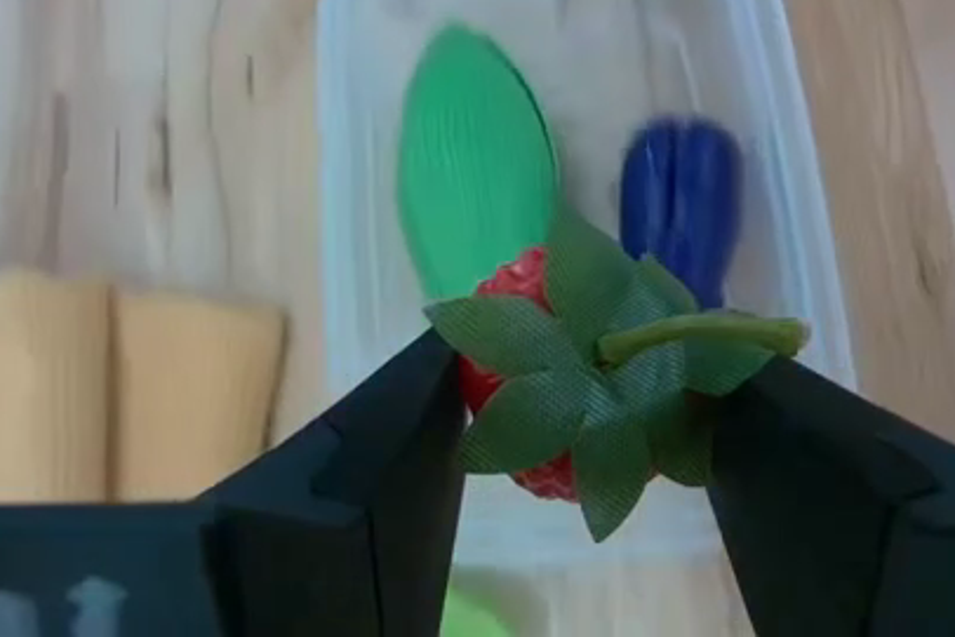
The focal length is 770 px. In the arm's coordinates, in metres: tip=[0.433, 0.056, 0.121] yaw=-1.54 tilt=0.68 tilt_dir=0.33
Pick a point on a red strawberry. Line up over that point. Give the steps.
Red strawberry: at (542, 381)
Going straight down, the gripper lands at: (574, 354)
Gap right in the picture ≈ 0.000 m
Gap up in the picture ≈ -0.006 m
Picture right, in the arm's axes = (cos(yaw), sin(yaw)) = (cos(-1.54), sin(-1.54)) = (0.031, -1.000)
Picture up, in the arm's axes = (-sin(yaw), cos(yaw)) = (1.000, 0.031)
Move = gap right * picture right + gap up * picture up = 0.000 * (0.031, -1.000) + (-0.006) * (1.000, 0.031) = (-0.006, 0.000) m
Target = tip + move = (0.433, 0.056) + (-0.006, 0.000) = (0.427, 0.056) m
Distance to move = sqrt((-0.006)^2 + 0.000^2) = 0.006 m
Already lined up (within 0.02 m)? 0.006 < 0.02, so yes
